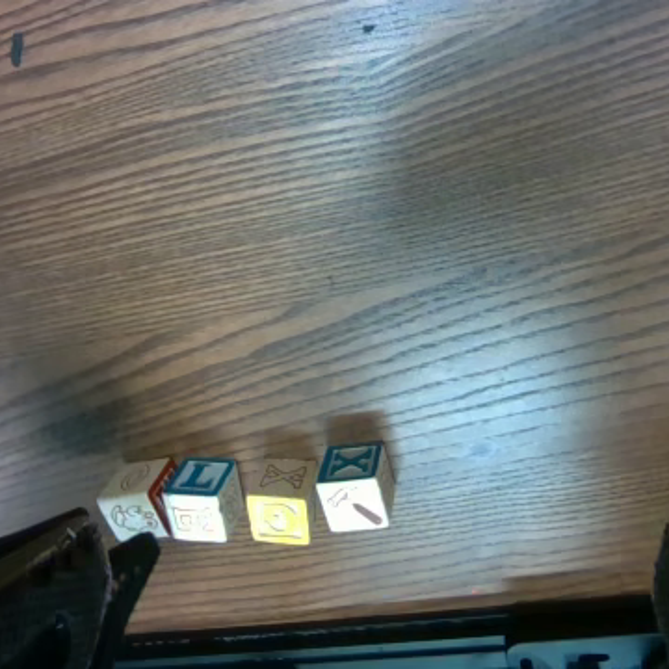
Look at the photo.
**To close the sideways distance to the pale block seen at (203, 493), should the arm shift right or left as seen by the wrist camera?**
left

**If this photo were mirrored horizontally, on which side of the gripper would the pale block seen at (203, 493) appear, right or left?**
right

